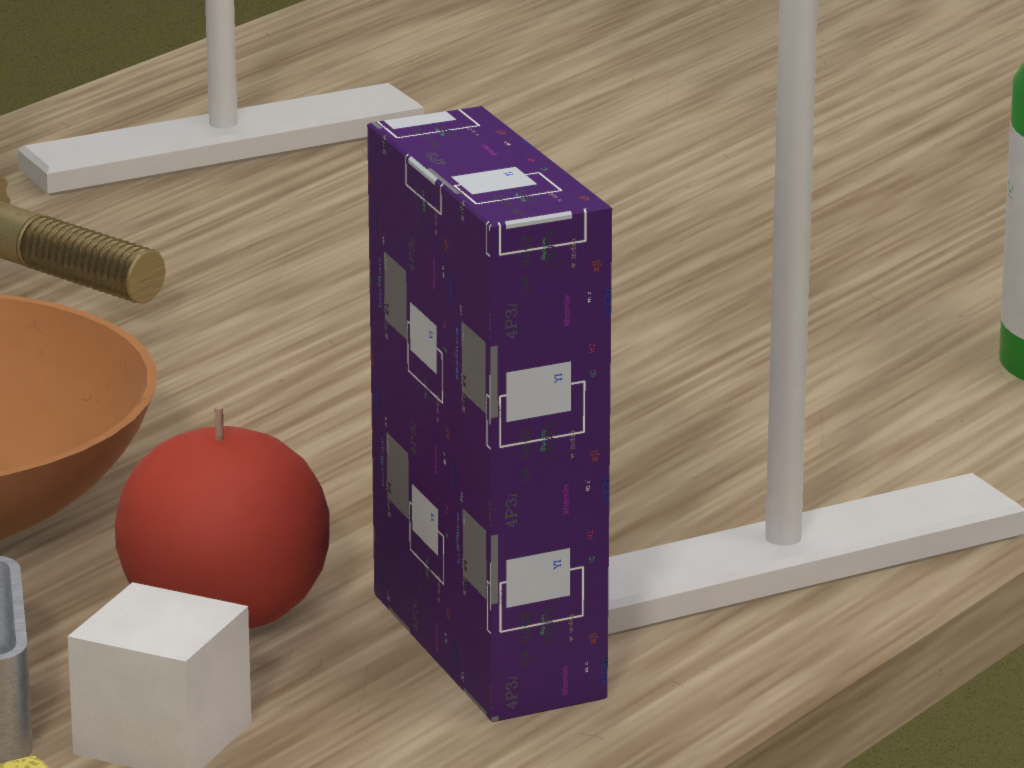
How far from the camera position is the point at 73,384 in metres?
1.367

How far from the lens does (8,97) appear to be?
3.953 metres

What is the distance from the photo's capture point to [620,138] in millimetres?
1651

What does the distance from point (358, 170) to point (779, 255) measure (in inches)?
15.70

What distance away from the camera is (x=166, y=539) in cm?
122.5

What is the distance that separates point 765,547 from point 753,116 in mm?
423

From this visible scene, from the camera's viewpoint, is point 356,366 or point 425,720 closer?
point 425,720

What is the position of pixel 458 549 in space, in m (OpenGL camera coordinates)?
(-0.015, -0.048, -1.204)

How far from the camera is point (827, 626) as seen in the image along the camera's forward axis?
125.9cm

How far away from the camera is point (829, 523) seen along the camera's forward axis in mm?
1298

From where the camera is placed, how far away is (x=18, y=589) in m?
1.207

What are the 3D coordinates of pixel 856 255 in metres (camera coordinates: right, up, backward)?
(0.127, 0.047, -1.536)

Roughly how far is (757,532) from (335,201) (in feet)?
1.141

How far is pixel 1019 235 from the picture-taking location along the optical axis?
4.639 feet

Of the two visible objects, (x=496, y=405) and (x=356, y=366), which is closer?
(x=496, y=405)

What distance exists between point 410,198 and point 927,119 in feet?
1.699

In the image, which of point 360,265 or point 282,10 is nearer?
point 360,265
